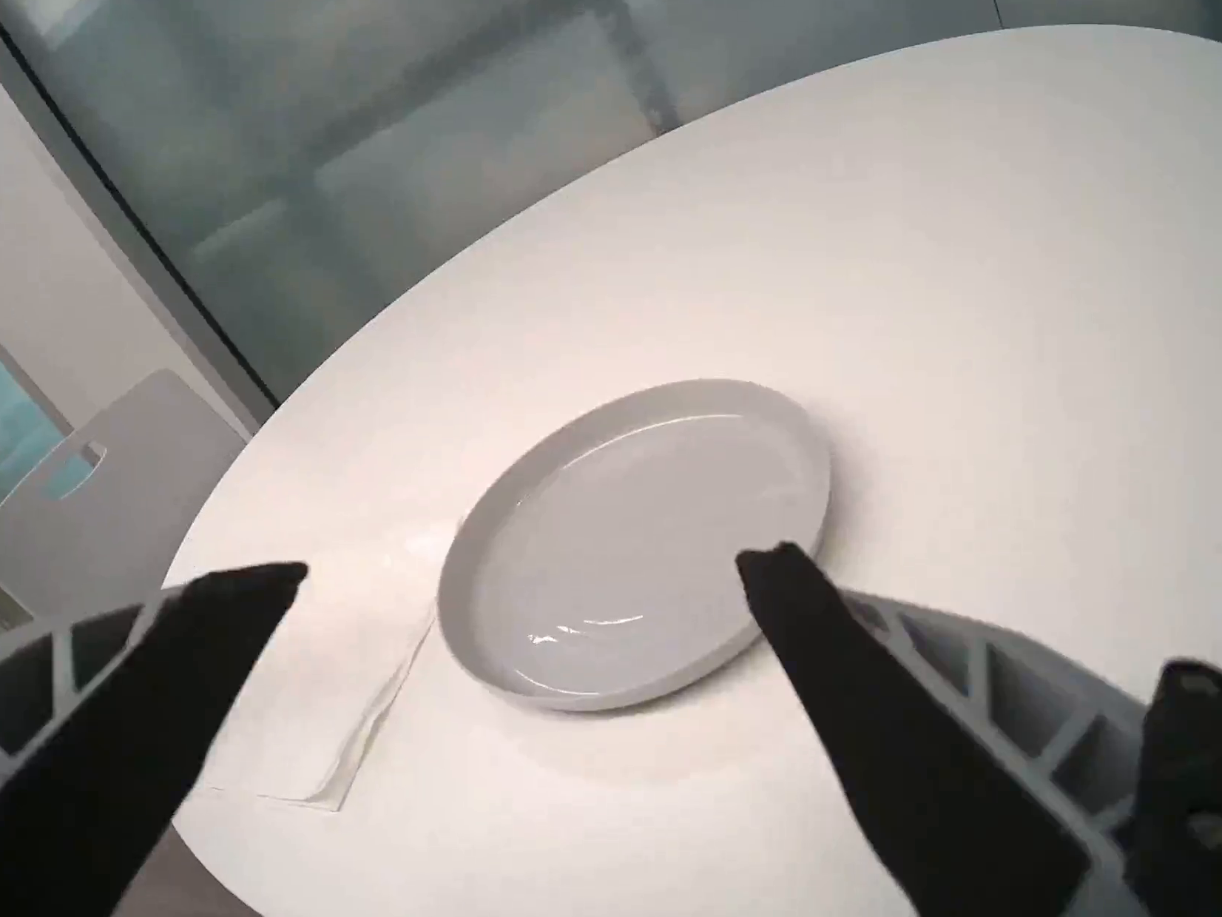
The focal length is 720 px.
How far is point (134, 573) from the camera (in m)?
1.036
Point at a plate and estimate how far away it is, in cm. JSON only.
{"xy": [634, 549], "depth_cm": 31.7}
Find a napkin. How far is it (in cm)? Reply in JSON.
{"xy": [325, 691], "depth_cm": 34.5}
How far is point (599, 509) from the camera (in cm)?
35.2
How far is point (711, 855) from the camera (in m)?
0.195
